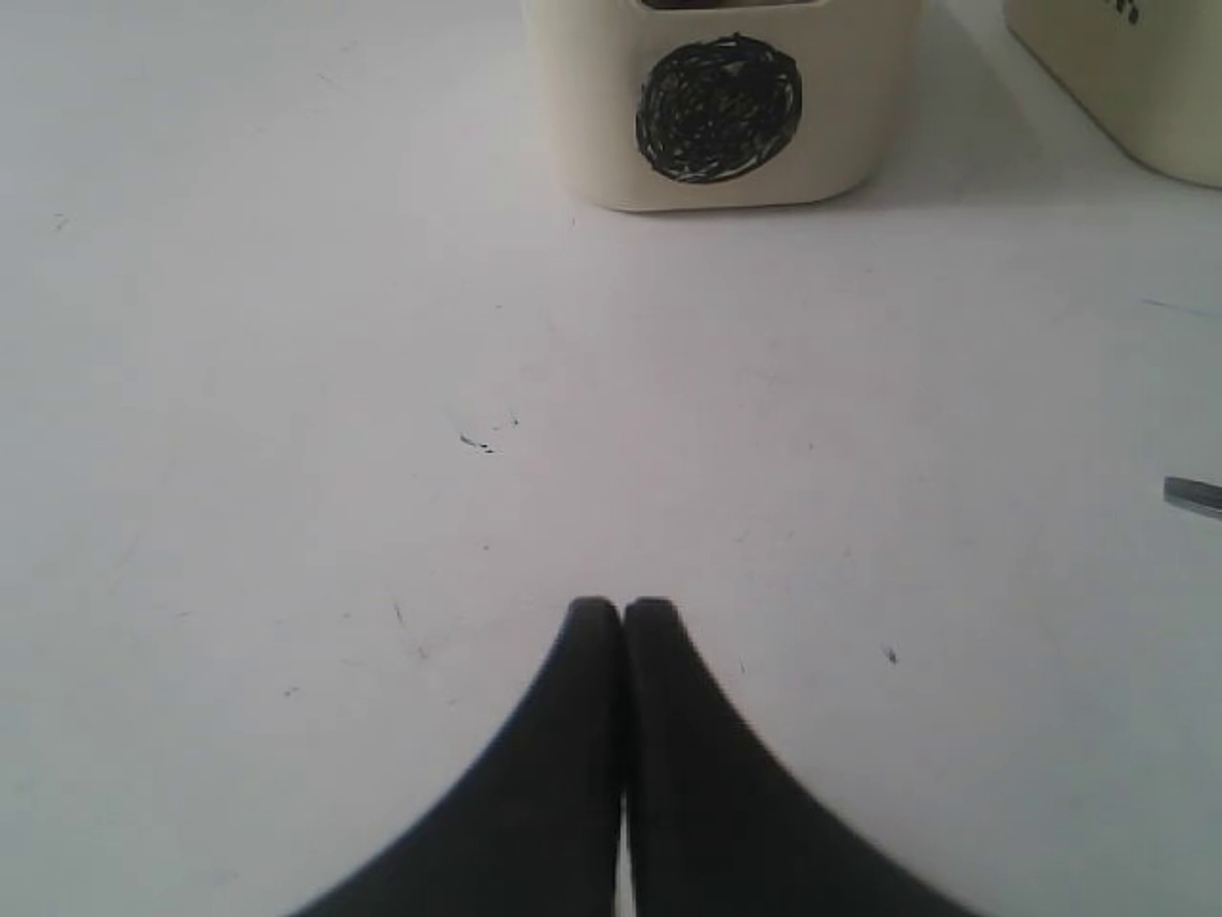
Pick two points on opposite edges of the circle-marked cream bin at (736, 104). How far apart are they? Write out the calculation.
Real span ≈ 14.9 cm
Opposite edges: (545, 105), (894, 105)
Apparent span = 894 - 545 = 349 px
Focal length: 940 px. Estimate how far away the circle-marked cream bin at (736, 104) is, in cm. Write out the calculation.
Depth = focal length · real span / apparent span = 940 · 14.9 / 349 = 40.1 cm
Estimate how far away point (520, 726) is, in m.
0.086
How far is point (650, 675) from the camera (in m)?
0.094
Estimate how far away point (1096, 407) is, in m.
0.326
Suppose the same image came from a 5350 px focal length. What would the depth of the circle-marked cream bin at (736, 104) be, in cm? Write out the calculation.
Depth = focal length · real span / apparent span = 5350 · 14.9 / 349 = 228.4 cm
